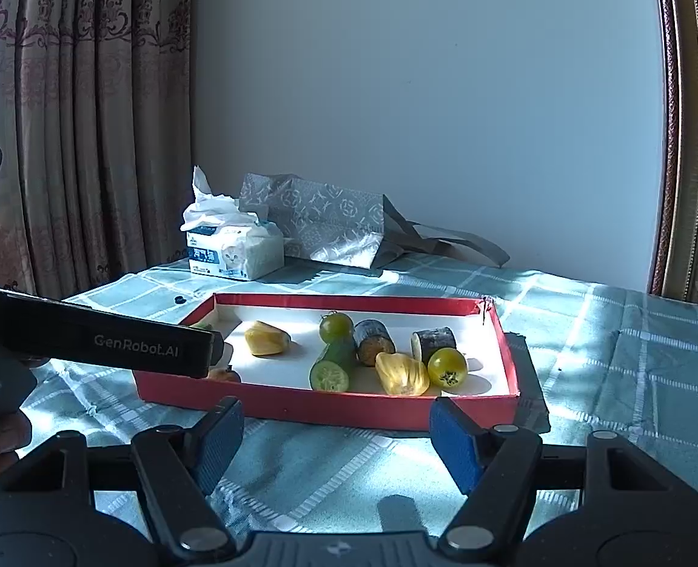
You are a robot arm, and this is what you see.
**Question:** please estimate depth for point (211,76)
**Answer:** 120.8cm

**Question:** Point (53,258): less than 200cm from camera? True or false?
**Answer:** True

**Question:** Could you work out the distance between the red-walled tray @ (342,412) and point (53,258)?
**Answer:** 97.6cm

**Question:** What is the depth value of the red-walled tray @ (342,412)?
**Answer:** 32.8cm

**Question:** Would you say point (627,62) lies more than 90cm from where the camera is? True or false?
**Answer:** False

